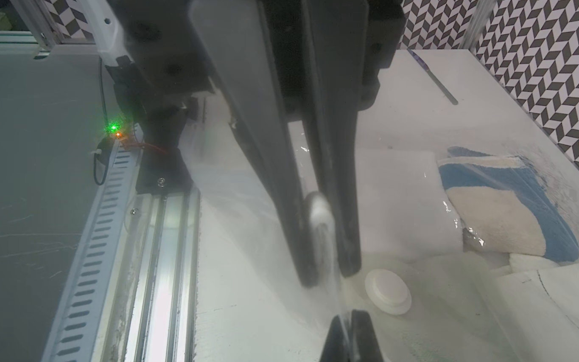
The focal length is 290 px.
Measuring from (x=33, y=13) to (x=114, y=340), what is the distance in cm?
61.0

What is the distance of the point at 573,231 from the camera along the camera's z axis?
42.5 centimetres

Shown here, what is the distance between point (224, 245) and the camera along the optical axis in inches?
15.36

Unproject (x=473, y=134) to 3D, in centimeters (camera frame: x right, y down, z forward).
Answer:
(38.9, -9.2, 55.5)

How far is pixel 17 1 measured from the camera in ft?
1.86

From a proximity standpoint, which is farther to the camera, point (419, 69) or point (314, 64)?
point (419, 69)

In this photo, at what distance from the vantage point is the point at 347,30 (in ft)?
0.28

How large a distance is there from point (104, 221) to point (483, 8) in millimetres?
914

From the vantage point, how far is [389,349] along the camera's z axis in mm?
301

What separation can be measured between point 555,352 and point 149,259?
480 millimetres

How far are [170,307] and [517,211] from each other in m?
0.51

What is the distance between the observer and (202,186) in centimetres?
43.5

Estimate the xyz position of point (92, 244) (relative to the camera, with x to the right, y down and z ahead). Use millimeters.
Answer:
(-238, 70, 385)

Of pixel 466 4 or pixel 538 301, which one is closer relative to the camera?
pixel 538 301

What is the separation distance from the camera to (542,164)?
519 mm

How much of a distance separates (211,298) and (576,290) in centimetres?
46.7

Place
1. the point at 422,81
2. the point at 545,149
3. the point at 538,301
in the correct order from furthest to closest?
the point at 422,81, the point at 545,149, the point at 538,301

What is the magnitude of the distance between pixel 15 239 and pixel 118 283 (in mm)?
143

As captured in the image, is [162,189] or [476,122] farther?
[476,122]

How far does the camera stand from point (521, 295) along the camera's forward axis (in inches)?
13.25

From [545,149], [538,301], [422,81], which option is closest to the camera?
[538,301]

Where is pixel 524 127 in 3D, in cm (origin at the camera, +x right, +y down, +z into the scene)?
(51.9, -11.0, 56.8)

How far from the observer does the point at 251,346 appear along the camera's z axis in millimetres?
327
